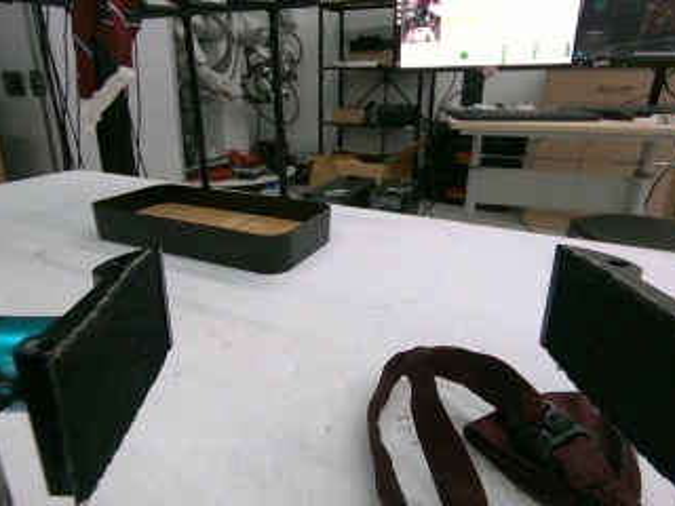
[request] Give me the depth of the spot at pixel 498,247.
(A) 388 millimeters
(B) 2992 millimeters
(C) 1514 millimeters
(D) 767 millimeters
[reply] A
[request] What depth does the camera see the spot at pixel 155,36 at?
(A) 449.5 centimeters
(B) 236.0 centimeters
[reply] B
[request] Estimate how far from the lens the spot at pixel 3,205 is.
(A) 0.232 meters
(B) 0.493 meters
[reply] B
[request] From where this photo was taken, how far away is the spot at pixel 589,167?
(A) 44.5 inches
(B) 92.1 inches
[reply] B
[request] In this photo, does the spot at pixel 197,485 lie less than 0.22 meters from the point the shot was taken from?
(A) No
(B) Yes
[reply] B
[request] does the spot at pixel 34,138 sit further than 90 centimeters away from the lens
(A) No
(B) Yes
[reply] B
